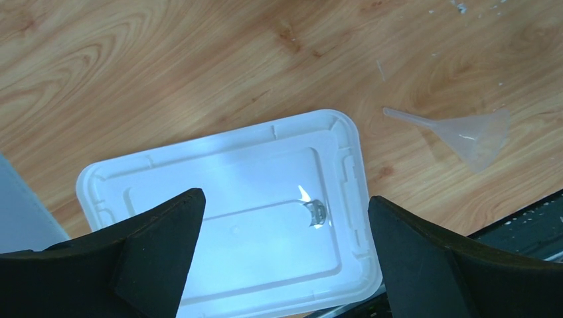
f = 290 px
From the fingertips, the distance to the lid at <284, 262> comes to 7.9 in.
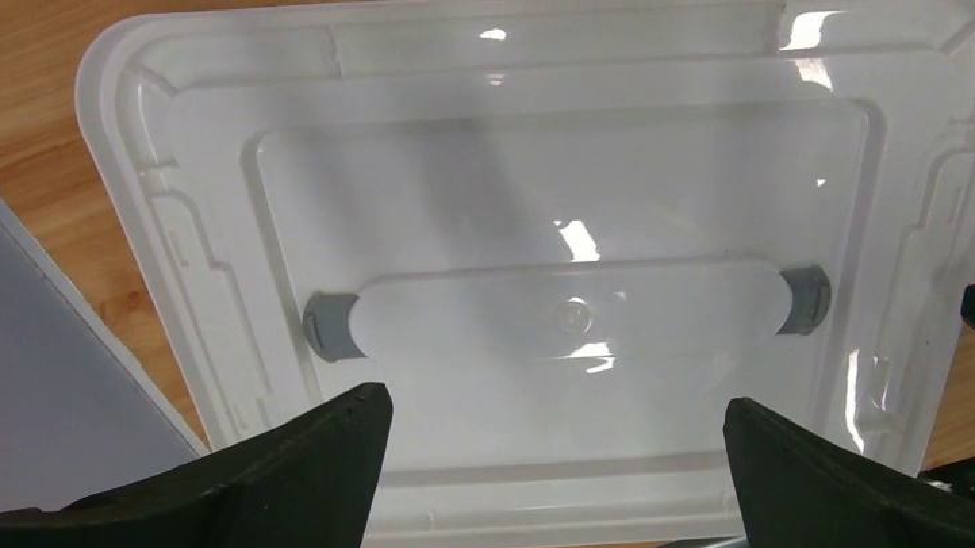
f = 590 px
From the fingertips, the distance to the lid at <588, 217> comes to 3.4 in.
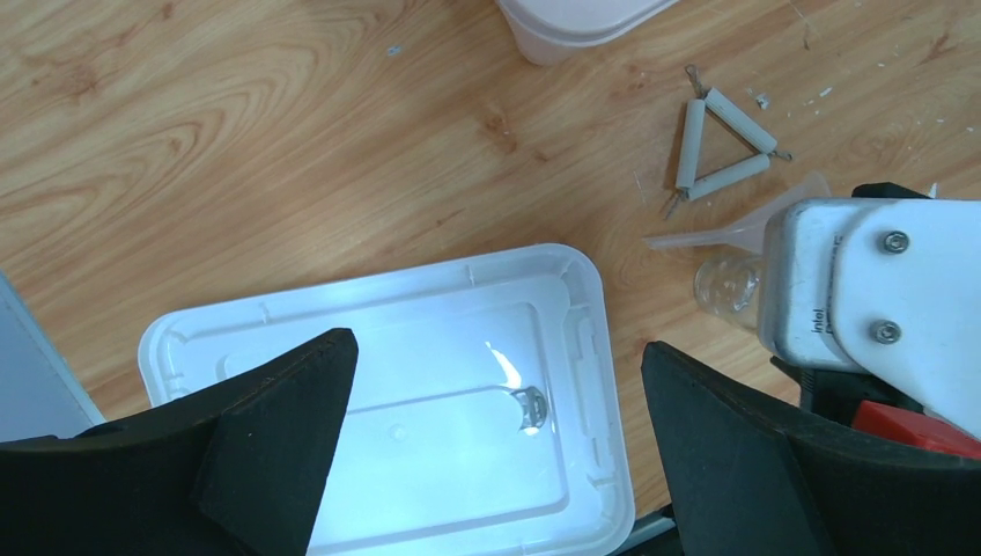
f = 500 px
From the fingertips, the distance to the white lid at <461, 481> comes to 9.0 in.
